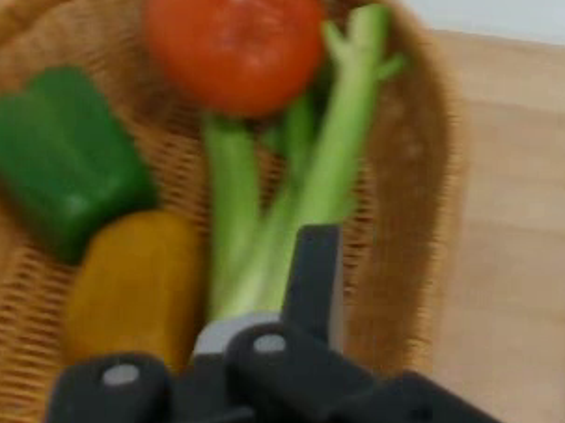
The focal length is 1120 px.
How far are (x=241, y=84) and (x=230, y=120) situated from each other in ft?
0.15

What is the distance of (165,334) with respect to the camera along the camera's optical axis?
50.3cm

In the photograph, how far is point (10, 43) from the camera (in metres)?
0.59

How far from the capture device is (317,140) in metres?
0.54

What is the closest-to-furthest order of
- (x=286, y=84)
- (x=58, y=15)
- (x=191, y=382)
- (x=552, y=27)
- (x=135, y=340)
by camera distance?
1. (x=191, y=382)
2. (x=135, y=340)
3. (x=286, y=84)
4. (x=58, y=15)
5. (x=552, y=27)

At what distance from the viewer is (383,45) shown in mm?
554

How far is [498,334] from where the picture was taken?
1.773ft

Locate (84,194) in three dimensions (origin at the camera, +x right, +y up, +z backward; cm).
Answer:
(-9.0, 0.8, -53.0)

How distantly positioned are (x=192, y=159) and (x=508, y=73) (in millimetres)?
179

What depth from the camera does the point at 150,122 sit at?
0.61m

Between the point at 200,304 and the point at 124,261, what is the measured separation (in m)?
0.04

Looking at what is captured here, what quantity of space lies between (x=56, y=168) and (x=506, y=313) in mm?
223

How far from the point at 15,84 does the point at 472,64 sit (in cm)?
24.3

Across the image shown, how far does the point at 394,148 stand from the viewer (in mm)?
576

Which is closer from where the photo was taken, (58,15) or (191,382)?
(191,382)

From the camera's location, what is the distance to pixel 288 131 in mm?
584

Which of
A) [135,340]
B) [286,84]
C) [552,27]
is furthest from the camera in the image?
[552,27]

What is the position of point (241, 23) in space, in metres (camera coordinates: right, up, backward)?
(-0.020, 0.089, -0.534)

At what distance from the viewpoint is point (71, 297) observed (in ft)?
1.69

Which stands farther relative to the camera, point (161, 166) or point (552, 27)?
point (552, 27)

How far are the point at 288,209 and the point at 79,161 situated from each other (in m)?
0.10

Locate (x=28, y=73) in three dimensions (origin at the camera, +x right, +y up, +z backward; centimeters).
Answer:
(-13.0, 7.2, -59.8)

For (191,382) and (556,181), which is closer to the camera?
(191,382)
